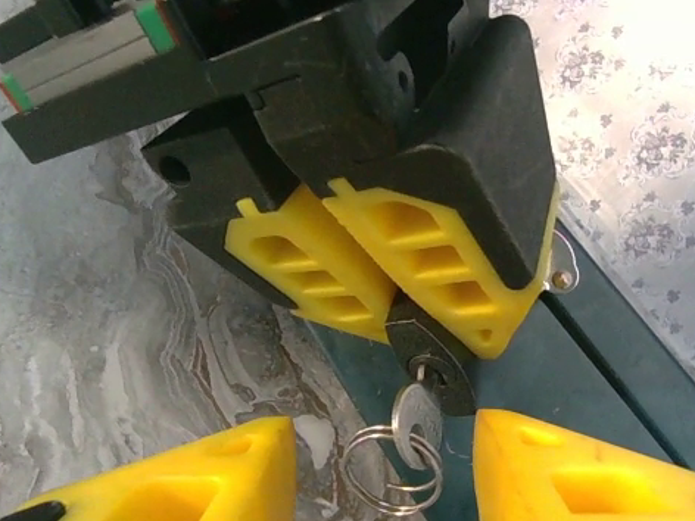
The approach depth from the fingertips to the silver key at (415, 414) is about 0.8 inches.
